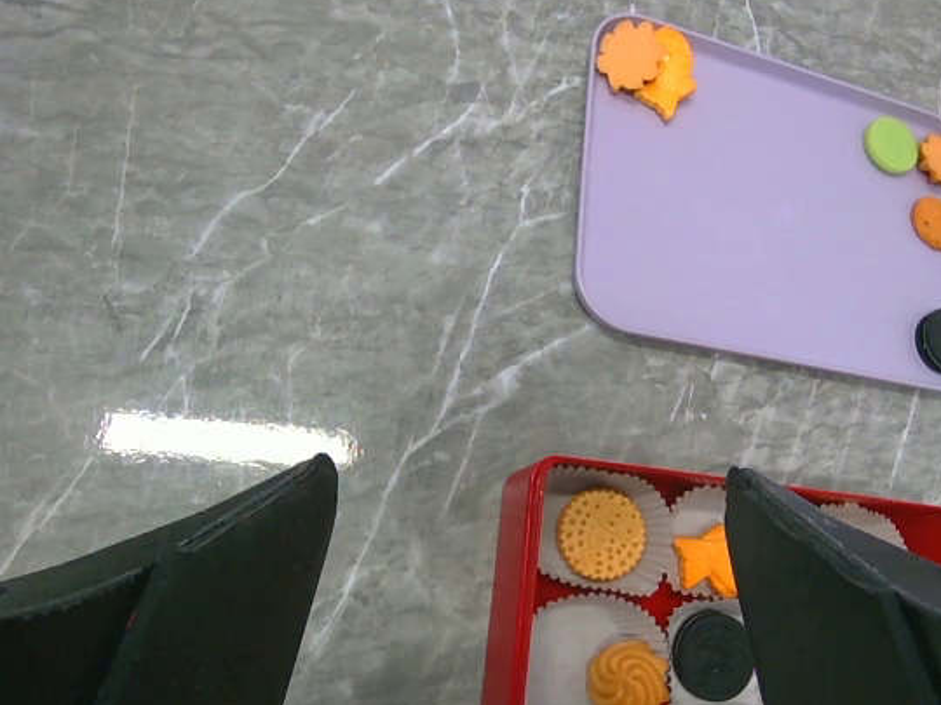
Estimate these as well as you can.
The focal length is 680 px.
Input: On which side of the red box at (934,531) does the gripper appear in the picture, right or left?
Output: left
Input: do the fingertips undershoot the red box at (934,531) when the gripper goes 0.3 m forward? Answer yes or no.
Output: no
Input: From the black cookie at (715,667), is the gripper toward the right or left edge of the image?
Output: left
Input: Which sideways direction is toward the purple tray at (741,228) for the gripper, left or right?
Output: right
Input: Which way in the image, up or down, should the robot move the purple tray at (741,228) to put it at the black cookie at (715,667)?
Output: down
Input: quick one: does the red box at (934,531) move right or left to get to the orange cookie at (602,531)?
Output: left
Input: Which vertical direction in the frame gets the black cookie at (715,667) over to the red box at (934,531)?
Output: up
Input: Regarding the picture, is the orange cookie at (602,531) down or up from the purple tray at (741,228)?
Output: down
